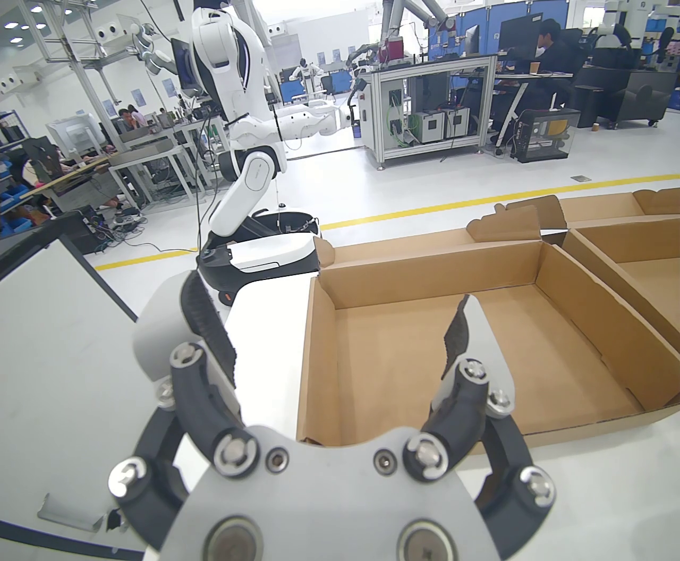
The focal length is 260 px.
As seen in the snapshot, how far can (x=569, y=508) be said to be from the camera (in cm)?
17.3

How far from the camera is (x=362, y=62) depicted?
3073mm

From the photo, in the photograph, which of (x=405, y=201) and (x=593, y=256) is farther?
(x=405, y=201)

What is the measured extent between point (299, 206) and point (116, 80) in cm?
444.3

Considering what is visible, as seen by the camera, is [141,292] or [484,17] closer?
[141,292]

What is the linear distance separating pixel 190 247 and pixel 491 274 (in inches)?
97.62

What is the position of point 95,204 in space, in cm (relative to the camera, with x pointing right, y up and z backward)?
(-310.0, 104.4, -315.4)

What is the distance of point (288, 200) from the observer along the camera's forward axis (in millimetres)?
2706

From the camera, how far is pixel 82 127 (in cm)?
317.8

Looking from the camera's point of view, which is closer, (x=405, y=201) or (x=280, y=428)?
(x=280, y=428)

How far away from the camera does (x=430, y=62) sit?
8.032 feet

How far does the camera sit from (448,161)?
2761 mm

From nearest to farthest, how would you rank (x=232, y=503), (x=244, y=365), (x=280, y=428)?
(x=232, y=503), (x=280, y=428), (x=244, y=365)

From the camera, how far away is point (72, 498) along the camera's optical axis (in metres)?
0.336

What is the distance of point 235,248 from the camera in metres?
1.372

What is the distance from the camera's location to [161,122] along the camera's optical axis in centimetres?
296.5

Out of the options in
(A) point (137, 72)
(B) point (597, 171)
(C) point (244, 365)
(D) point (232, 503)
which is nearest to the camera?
(D) point (232, 503)

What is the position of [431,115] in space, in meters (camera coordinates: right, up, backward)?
(1.081, 1.821, -2.663)

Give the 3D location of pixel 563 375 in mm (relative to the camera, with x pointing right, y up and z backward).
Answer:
(241, -95, -249)

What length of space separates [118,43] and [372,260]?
499.5cm

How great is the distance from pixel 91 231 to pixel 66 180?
30.77 inches

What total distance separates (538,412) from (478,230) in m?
0.362

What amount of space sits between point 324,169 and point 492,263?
10.607 feet
